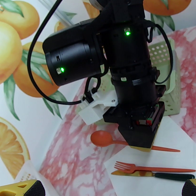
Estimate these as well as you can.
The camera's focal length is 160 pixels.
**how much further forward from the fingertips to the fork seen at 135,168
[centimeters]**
Around 17.3 cm to go.

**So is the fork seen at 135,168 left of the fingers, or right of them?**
Right, as far as I can tell.

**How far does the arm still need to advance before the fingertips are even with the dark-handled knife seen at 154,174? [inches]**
5.5 in more.

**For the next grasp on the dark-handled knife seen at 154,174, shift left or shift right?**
That's right.

